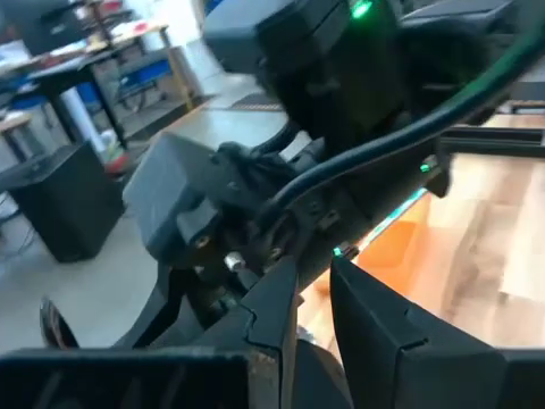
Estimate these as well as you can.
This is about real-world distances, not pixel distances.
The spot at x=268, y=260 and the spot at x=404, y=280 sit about 34.9 centimetres from each other.
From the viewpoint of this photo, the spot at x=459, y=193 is 56.9 centimetres away.
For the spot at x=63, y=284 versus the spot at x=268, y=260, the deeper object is the spot at x=63, y=284.
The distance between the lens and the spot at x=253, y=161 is 17.3 centimetres.
